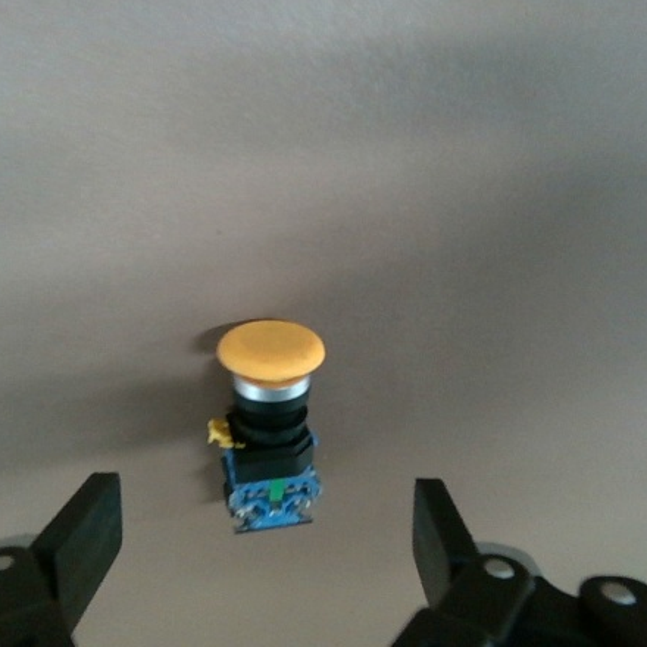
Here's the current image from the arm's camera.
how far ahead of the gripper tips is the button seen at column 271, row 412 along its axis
0.045 m
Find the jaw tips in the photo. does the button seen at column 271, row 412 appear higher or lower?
higher
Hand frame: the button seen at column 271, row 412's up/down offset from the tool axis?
up: 0.018 m
